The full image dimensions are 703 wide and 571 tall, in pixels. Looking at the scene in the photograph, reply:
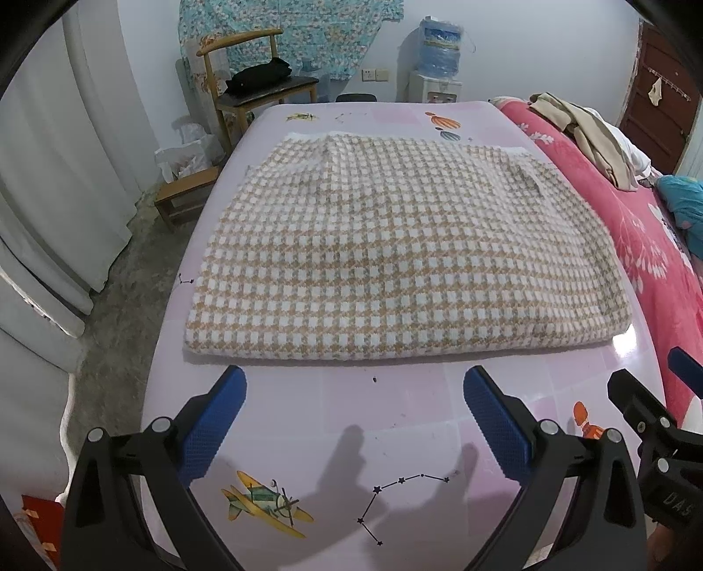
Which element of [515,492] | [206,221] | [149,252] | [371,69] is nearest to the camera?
[515,492]

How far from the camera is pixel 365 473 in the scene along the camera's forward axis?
0.517ft

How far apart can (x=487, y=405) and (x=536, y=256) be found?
7.13 inches

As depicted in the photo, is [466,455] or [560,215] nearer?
[466,455]

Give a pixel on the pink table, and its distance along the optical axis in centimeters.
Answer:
[396, 409], 18.3 centimeters

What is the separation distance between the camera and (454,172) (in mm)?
240

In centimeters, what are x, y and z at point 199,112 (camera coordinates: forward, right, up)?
(121.3, -95.4, 115.4)

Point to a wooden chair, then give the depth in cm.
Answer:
[259,88], 84.8 cm

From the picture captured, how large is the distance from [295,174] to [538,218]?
0.264 m

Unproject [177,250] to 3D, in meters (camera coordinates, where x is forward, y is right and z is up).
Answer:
(0.915, -0.693, 0.184)

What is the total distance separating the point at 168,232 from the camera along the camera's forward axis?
0.973 metres

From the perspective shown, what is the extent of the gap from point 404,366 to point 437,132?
0.436 m

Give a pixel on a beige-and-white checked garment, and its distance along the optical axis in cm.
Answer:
[396,246], 20.5 cm

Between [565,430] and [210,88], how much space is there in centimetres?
152.5

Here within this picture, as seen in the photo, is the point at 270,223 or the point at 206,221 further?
the point at 206,221

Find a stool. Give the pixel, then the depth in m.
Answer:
(185,193), 0.855 m

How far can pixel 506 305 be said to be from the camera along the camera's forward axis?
0.183m

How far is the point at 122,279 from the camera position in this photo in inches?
33.60

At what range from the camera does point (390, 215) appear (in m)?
0.219

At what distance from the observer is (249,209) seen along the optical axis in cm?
24.1

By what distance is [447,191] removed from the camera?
227 millimetres

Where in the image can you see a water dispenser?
(440, 62)
